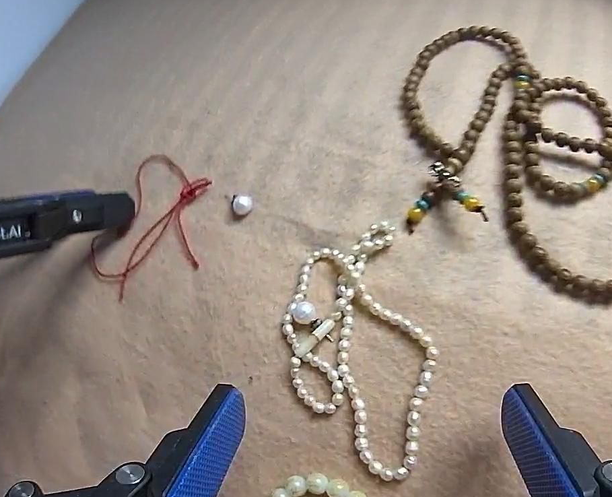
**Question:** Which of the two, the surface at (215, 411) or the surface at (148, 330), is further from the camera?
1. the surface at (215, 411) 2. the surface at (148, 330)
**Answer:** 2.

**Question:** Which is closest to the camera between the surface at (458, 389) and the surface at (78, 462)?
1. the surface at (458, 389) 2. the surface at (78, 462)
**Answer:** 1.

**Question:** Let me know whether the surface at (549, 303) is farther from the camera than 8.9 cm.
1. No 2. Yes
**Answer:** 2.

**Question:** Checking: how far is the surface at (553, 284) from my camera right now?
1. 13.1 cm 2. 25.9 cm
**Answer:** 1.

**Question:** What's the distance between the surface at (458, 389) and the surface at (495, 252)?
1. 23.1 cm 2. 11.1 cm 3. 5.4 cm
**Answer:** 3.

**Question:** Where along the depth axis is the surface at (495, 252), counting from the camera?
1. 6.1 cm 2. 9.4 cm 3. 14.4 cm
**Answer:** 3.

